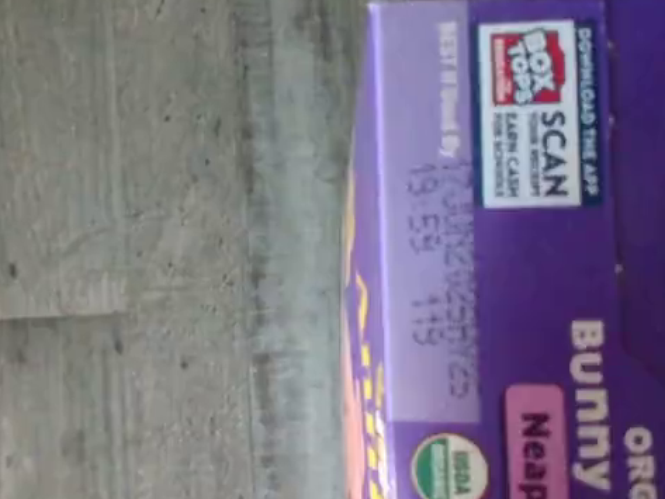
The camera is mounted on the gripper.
real distance the spot at x=168, y=49 to the spot at x=101, y=0 = 0.039 m
the spot at x=56, y=279 ↔ the spot at x=204, y=454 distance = 0.110 m
camera-to-spot at x=56, y=279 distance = 0.404 m
range to the spot at x=168, y=49 = 0.408 m
the spot at x=101, y=0 range from camera = 0.407 m
the spot at x=262, y=290 depth (from camera) = 0.409 m
